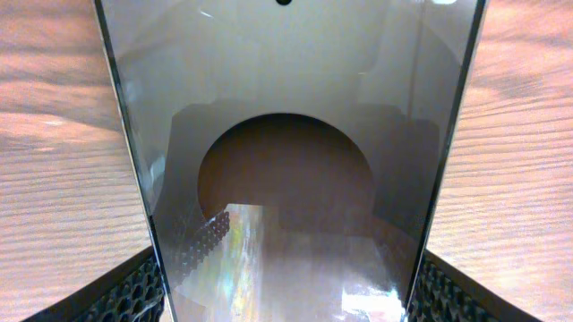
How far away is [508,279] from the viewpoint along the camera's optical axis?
0.540ft

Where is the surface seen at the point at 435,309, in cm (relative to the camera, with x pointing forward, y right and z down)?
(8.2, 4.2, 4.2)

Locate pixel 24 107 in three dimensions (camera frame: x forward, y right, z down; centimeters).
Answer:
(11.2, -10.3, -2.1)

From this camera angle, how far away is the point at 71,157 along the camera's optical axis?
0.120 m

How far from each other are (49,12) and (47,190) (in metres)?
0.071

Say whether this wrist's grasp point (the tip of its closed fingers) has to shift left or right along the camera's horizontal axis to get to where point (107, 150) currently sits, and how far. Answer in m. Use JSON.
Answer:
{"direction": "left", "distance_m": 0.075}

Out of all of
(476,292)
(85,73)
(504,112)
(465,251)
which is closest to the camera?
(476,292)

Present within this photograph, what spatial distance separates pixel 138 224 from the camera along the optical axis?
13.2 centimetres

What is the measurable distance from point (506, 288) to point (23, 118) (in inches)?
9.97

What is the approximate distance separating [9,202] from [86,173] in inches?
1.41

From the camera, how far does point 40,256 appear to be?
0.132m

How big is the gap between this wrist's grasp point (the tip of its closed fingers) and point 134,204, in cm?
7.7

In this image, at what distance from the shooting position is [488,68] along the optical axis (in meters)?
0.124

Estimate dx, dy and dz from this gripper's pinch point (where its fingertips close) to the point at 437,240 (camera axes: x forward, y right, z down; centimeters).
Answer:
(5.6, 7.9, 0.7)

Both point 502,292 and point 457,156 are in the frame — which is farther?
point 502,292

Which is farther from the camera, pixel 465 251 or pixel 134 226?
pixel 465 251

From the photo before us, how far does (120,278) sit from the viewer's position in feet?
0.237

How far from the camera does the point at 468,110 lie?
0.129 metres

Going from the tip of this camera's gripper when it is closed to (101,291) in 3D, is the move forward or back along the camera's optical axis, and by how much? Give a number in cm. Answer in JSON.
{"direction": "back", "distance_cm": 3.0}

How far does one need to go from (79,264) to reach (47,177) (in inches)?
1.74

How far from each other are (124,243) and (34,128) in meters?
0.061

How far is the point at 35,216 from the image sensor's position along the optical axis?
126mm

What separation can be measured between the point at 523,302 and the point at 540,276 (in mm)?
19

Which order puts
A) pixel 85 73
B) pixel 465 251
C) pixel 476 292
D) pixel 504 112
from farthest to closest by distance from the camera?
pixel 465 251
pixel 504 112
pixel 85 73
pixel 476 292

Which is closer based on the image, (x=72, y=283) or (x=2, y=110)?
(x=2, y=110)

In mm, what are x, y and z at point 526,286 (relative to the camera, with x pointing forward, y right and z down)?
(167, 139, 73)

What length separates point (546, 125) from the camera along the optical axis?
0.444 ft
